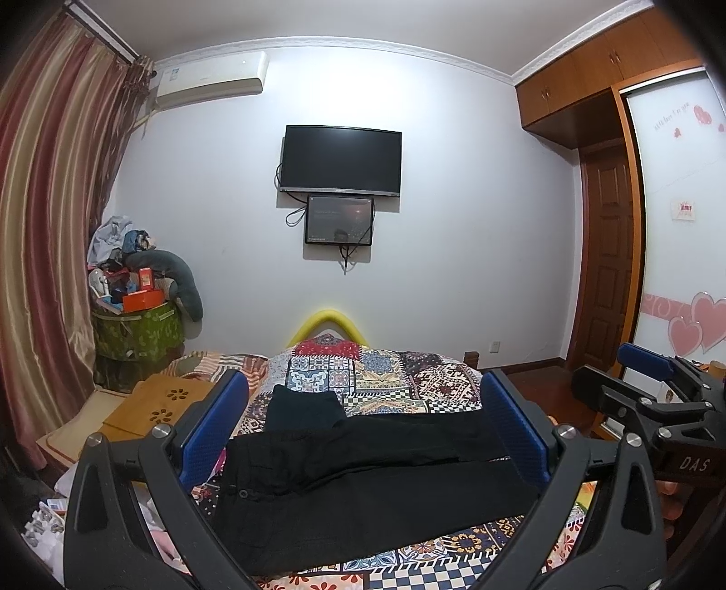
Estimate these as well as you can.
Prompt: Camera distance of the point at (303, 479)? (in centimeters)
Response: 41.0 cm

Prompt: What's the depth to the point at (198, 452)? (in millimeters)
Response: 71 mm

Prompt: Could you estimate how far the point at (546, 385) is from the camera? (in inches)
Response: 70.1 in

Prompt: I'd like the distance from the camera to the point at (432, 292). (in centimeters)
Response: 178.7 cm

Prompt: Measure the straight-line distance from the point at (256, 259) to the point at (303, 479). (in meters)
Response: 1.400 m

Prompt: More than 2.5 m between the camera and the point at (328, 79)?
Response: No

